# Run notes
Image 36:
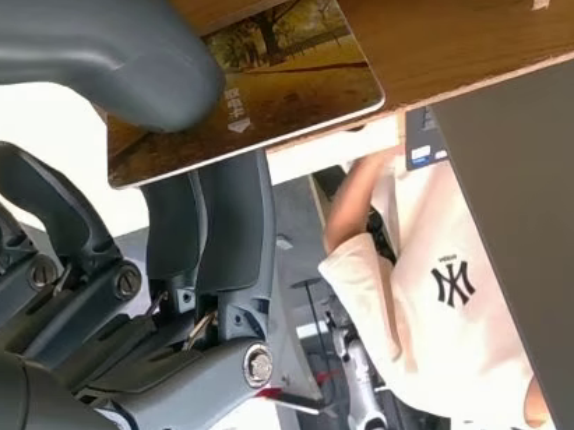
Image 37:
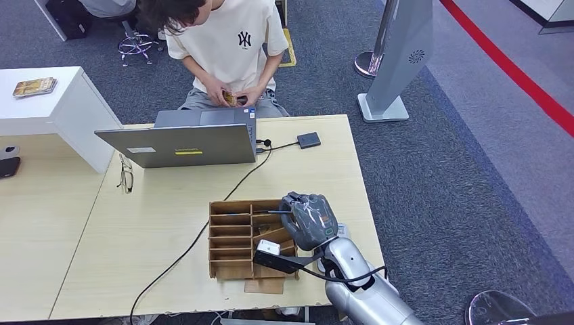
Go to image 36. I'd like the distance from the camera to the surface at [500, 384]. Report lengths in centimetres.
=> 85.2
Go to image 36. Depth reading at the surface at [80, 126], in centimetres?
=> 44.4
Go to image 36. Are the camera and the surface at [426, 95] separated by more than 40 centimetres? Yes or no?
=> no
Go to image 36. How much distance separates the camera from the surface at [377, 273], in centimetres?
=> 92.1
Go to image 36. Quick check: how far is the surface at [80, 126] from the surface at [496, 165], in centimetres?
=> 28.2
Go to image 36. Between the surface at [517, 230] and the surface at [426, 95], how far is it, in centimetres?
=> 18.8
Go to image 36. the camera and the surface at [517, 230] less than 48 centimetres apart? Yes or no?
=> yes
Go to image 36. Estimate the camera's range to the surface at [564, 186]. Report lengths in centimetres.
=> 32.7
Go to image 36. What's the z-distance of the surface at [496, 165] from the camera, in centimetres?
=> 34.1
